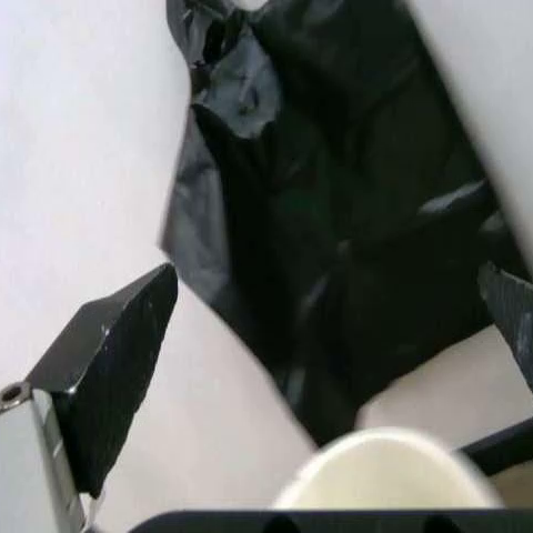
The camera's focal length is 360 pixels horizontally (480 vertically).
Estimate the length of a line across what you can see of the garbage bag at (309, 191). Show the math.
Physical span: about 26.1 cm
Edges: (172, 256), (458, 121)
Span in pixels = sqrt((458 - 172)^2 + (256 - 121)^2) = 316 px
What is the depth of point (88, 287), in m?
0.510
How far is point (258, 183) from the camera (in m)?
0.341
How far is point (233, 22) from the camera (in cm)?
30.7
